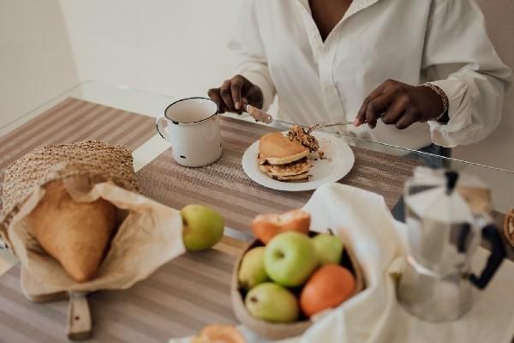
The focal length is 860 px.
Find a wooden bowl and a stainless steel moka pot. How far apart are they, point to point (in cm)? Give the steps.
Wooden bowl: pixel (277, 326), depth ≈ 103.2 cm
Stainless steel moka pot: pixel (446, 243), depth ≈ 100.4 cm
Difference in the image plane ≈ 22.2 cm
Depth difference = 103.2 - 100.4 = 2.8 cm
Total distance = √(difference in the image plane² + depth difference²) = √(22.2² + 2.8²) = 22.4 cm
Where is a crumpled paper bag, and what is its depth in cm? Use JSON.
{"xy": [124, 250], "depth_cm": 119.9}
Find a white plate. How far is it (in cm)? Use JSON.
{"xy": [317, 171], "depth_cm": 139.1}
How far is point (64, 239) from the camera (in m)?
1.161
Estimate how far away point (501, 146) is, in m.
1.892
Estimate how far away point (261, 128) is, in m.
1.549
